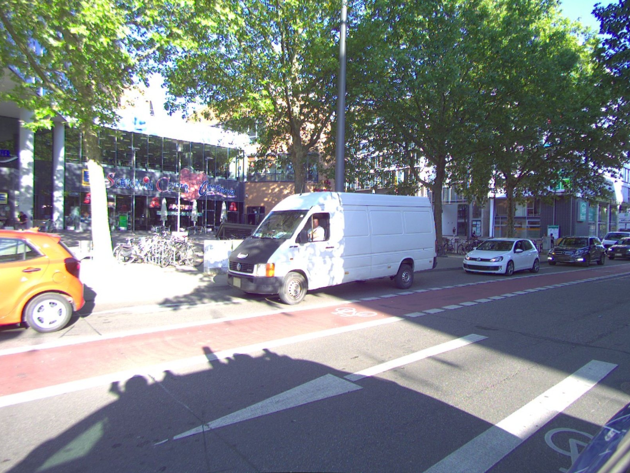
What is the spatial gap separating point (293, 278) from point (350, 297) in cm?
165

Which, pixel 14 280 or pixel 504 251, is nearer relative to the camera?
pixel 14 280

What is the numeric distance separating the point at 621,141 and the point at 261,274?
34.2 metres

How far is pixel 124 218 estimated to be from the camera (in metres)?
37.9

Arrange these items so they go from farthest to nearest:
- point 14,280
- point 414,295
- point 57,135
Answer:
point 57,135 > point 414,295 > point 14,280

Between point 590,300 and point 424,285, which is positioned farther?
point 424,285

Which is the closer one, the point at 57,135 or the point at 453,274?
the point at 453,274

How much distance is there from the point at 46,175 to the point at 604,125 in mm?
44297

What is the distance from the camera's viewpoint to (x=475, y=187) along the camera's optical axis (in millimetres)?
39136

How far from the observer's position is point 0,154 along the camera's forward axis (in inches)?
1119

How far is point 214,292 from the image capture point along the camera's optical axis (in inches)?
375

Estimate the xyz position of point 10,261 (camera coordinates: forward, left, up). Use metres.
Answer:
(5.40, 4.32, -0.35)

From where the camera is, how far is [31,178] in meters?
26.6

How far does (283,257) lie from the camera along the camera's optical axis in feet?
26.8

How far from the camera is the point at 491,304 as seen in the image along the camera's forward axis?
8639 millimetres

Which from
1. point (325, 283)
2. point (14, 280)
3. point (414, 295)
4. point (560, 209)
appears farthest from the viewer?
point (560, 209)

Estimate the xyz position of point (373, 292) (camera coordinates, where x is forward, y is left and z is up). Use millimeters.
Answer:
(10067, -1471, -1370)

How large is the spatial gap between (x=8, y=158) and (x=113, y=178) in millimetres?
9254

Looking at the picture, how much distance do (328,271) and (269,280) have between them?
1577mm

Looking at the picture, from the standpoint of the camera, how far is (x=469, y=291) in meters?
10.5

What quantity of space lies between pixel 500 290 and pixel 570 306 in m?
2.46

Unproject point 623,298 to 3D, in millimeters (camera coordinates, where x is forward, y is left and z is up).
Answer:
(9609, -7355, -1433)

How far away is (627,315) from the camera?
756 centimetres
